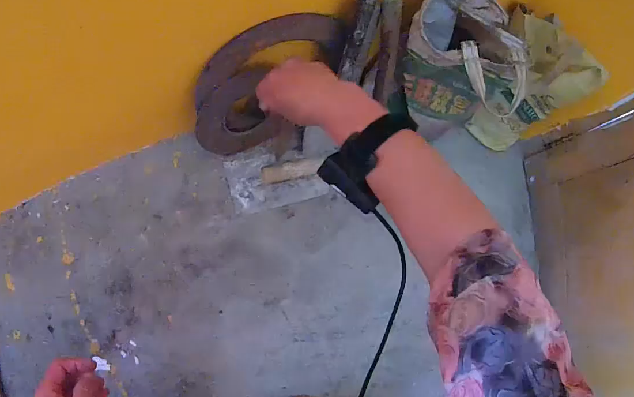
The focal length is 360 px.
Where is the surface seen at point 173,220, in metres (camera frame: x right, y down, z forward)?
(-0.232, 0.033, 0.543)

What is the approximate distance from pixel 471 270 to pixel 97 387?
347 millimetres

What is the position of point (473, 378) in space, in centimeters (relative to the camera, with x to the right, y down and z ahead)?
(10.1, 10.2, 18.1)

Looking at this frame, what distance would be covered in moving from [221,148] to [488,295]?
45.8cm

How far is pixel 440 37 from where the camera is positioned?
1.618 feet

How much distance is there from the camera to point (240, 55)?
421mm

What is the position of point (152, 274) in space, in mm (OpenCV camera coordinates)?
(-260, 120, 513)

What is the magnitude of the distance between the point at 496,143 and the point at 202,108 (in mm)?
688

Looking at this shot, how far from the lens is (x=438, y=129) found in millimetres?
635

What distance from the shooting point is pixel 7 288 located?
0.416 meters

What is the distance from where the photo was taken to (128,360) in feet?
1.529

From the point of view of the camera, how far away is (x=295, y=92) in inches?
14.18

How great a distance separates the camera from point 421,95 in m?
0.564

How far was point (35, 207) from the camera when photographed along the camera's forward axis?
1.520ft

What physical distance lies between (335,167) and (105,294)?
1.360 ft

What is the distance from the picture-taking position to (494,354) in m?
0.178
